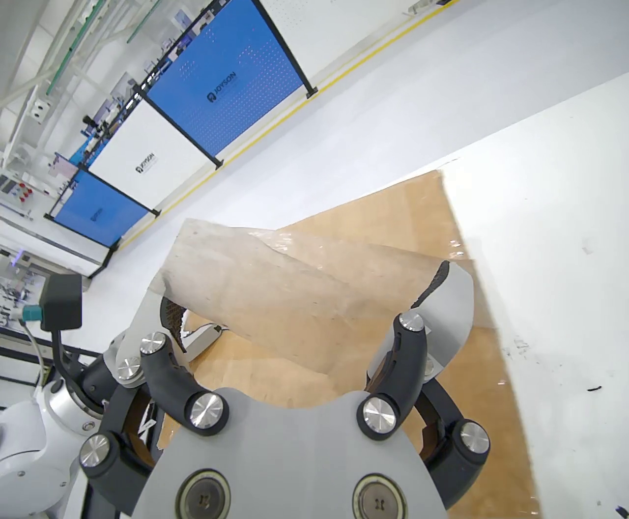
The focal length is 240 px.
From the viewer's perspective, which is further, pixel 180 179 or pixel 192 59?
pixel 180 179

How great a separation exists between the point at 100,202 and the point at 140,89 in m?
1.877

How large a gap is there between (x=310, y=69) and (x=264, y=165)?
1.113 meters

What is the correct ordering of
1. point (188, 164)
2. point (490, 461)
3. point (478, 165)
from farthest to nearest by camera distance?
1. point (188, 164)
2. point (478, 165)
3. point (490, 461)

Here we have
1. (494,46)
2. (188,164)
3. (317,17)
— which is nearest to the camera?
(494,46)

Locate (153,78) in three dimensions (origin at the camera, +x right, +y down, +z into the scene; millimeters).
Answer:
(-1463, -1758, 2230)

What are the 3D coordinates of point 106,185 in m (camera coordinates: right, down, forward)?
(-2.616, -0.956, 3.112)

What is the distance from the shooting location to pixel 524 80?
3.721ft

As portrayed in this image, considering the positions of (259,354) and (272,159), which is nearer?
(259,354)

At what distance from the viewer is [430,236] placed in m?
0.350

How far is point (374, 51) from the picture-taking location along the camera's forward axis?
7.257 ft

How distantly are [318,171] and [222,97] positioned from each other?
5.108 feet

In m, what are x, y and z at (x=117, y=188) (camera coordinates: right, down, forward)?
(-2.504, -0.920, 3.168)

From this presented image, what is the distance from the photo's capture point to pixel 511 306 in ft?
0.834

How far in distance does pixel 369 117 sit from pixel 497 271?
6.029 ft

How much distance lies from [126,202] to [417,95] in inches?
150.07

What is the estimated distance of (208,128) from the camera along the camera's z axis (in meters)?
2.669

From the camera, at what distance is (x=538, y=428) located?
199mm

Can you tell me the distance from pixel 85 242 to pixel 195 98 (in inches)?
131.94

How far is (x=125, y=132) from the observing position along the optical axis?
2604 millimetres

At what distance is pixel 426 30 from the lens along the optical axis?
1909 mm

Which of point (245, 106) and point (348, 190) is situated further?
point (245, 106)

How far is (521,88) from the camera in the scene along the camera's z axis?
44.04 inches
